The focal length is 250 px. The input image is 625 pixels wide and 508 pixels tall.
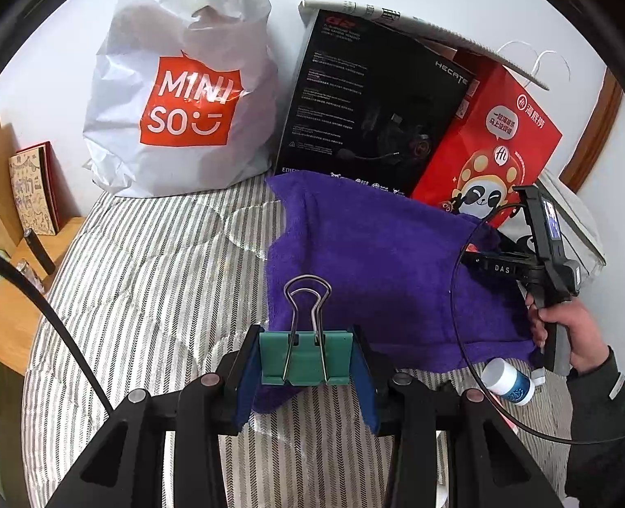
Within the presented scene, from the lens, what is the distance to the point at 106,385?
0.387 ft

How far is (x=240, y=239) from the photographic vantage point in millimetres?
246

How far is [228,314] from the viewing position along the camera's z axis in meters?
0.190

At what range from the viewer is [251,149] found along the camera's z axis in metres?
0.264

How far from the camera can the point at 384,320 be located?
21.9cm

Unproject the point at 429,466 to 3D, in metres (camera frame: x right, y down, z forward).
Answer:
(0.029, 0.050, 0.039)

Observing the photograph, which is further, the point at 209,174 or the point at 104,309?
the point at 209,174

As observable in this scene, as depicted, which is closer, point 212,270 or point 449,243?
point 212,270

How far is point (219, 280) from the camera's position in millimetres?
207

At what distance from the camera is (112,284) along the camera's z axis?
17.1 centimetres

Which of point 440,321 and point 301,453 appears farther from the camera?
point 440,321

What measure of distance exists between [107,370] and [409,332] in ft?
0.864

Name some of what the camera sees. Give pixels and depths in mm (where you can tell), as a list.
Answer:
- green binder clip (306, 358): 104 mm
- striped bedspread (154, 278): 188 mm
- wooden side table (18, 302)
- small white-capped blue bottle (509, 382)
- purple towel (374, 261): 266 mm
- white Miniso bag (182, 93): 159 mm

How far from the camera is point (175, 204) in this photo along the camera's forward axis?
0.825 feet

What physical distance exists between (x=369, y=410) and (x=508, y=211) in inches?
19.70

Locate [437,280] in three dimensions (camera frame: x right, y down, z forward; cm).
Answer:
(15.2, 3.1, 27.6)

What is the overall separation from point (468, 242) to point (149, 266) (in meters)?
0.412

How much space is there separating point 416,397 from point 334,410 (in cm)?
12.0
